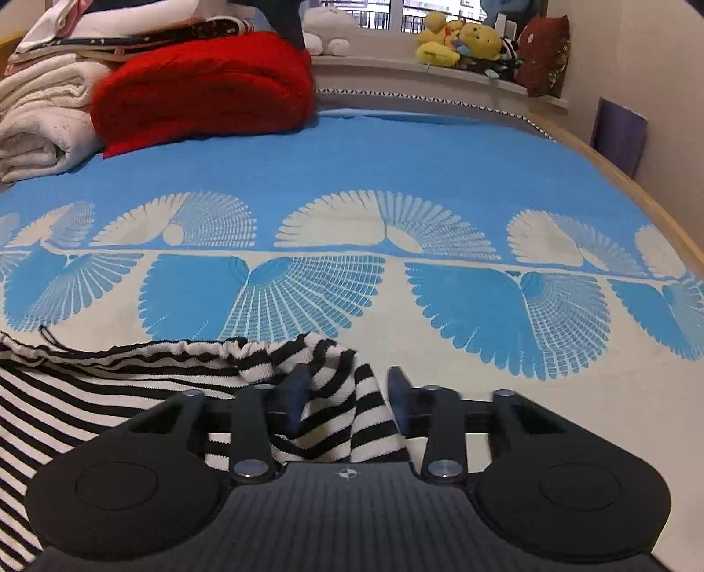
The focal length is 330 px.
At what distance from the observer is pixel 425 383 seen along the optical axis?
0.254 m

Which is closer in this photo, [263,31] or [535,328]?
[535,328]

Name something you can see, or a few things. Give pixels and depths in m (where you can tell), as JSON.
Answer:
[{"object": "striped garment", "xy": [335, 396]}, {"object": "folded red blanket", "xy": [207, 84], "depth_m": 0.564}, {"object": "bed cover", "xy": [352, 167], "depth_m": 0.551}]

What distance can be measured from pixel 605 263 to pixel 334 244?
0.413 meters

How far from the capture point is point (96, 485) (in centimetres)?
4.1

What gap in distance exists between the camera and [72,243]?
0.378m

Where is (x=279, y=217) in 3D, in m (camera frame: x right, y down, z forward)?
(-0.093, -0.105, 0.425)

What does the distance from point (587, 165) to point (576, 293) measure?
2.093ft

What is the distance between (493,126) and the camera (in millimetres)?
844

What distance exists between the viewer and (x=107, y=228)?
0.406m

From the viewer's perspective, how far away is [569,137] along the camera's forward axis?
82.0 cm

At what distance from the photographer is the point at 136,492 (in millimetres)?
43

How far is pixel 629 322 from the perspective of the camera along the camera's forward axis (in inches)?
12.10

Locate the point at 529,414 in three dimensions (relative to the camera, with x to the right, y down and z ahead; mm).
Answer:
(49, 32, 76)

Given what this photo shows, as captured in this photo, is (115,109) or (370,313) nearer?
(370,313)

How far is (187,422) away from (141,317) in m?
0.277

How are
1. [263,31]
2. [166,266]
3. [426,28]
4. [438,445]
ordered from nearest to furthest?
[438,445], [166,266], [263,31], [426,28]

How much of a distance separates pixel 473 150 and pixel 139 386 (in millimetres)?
757
